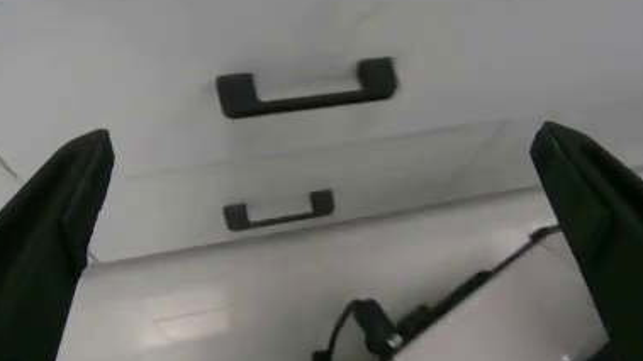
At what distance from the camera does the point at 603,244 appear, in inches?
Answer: Around 4.2 in.
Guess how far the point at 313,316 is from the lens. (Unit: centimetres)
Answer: Around 64.3 cm.
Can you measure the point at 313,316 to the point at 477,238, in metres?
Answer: Around 0.227 m.
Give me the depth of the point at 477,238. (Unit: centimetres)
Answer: Around 70.0 cm.
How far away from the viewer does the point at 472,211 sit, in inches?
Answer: Around 28.2 in.
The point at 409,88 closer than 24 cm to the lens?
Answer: No.
